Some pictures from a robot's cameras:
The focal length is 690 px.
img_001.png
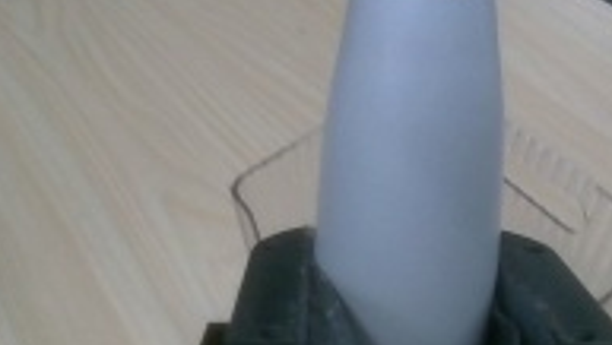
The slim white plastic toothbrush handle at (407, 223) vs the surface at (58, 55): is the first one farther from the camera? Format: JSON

{"answer": false}

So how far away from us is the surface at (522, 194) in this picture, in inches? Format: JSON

{"answer_in": 9.4}

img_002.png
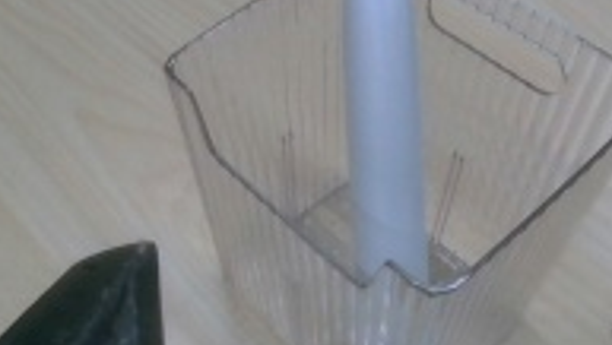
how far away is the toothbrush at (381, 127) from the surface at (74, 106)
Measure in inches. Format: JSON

{"answer_in": 7.5}

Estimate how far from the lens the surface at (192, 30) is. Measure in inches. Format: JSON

{"answer_in": 15.3}

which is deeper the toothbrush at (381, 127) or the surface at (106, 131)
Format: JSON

{"answer": "surface at (106, 131)"}

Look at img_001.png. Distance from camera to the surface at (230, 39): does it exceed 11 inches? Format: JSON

{"answer": true}

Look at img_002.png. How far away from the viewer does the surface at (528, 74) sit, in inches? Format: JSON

{"answer_in": 8.7}

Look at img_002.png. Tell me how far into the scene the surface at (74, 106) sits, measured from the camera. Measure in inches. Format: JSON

{"answer_in": 13.7}

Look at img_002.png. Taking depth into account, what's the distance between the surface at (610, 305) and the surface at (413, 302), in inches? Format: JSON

{"answer_in": 6.0}

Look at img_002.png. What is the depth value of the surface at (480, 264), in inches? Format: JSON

{"answer_in": 6.1}

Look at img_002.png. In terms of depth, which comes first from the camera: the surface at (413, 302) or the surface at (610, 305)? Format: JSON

{"answer": "surface at (413, 302)"}

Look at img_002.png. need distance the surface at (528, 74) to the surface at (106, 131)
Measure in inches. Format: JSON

{"answer_in": 8.0}

